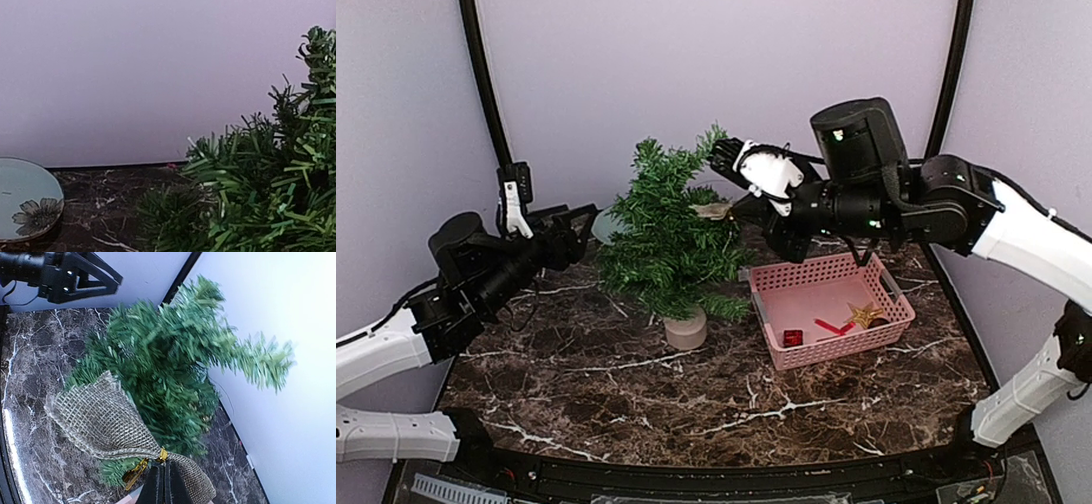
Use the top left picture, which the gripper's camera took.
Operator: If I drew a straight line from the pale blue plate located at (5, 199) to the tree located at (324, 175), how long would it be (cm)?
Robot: 49.6 cm
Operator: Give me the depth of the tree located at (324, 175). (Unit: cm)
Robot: 14.9 cm
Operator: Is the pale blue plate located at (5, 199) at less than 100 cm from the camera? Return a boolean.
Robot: true
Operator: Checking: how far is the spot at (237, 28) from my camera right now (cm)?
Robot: 67.1 cm
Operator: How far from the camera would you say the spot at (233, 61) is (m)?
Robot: 0.715 m
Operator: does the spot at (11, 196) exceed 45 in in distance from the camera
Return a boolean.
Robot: false
